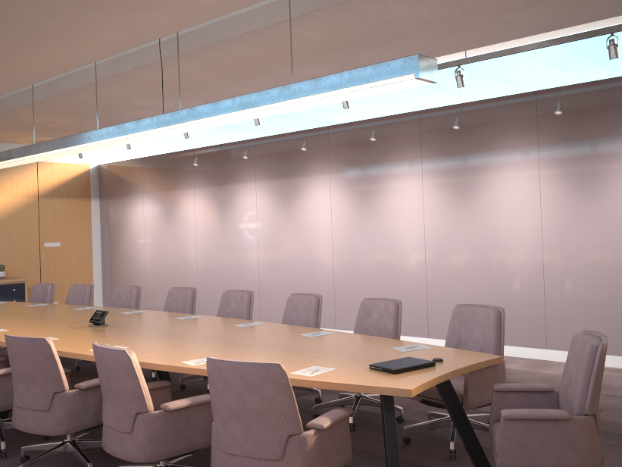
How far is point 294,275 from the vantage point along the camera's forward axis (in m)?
10.1

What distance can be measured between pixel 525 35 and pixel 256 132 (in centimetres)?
625

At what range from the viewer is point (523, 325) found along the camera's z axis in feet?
25.3

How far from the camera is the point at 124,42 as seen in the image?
5288 millimetres

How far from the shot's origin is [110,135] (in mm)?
5899

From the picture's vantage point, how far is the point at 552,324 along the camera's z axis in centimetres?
747

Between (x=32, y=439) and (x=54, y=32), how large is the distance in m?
3.14

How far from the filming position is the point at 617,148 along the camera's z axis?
22.7ft

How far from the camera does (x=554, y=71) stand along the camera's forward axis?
25.2 feet

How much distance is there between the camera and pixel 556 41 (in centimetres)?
604

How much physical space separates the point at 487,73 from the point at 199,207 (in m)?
5.53

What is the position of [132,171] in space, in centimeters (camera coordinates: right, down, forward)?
(-344, -119, 1298)

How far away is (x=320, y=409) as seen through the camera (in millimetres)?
5902

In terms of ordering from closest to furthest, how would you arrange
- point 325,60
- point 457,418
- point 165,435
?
point 165,435
point 457,418
point 325,60

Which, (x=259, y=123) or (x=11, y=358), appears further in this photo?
(x=259, y=123)

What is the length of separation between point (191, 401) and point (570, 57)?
5975 mm

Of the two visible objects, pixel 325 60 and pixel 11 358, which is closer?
pixel 11 358

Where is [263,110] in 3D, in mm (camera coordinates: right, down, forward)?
(-327, -846, 4602)

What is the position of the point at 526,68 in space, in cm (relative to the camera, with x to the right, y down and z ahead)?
(257, -196, 791)

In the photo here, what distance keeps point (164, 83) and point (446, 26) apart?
3005 mm

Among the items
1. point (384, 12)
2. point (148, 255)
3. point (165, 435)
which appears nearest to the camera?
point (165, 435)

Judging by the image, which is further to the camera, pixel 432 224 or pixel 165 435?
pixel 432 224

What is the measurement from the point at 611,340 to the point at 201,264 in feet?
22.4
